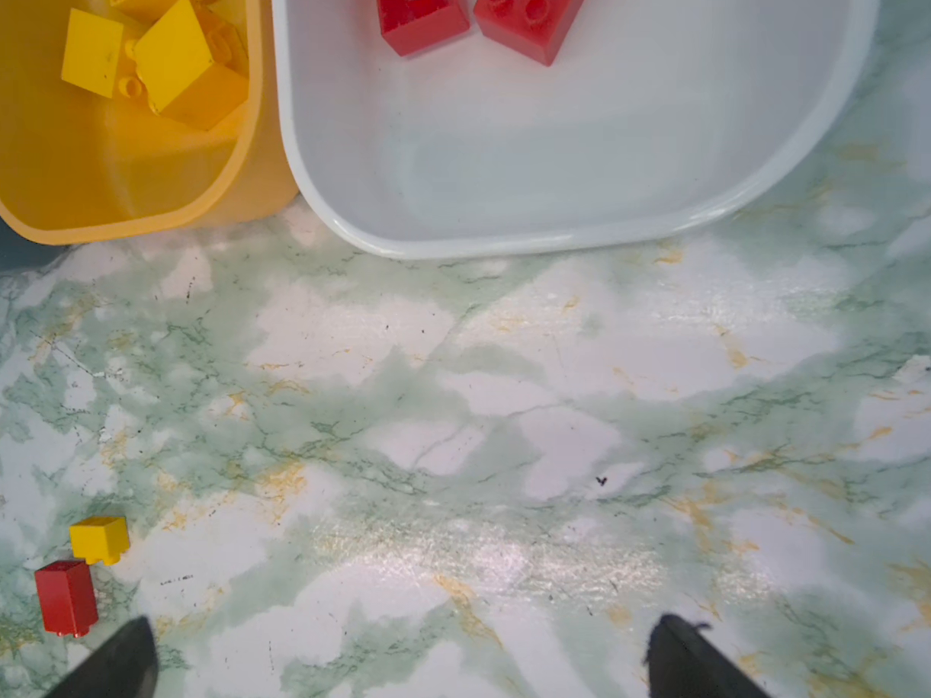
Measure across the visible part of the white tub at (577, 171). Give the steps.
Actual span: about 15.8 cm
Opposite edges: (279, 83), (853, 83)
Span in pixels = 853 - 279 = 574 px
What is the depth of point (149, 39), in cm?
23.1
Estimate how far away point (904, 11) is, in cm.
16.2
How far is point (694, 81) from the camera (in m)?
0.184
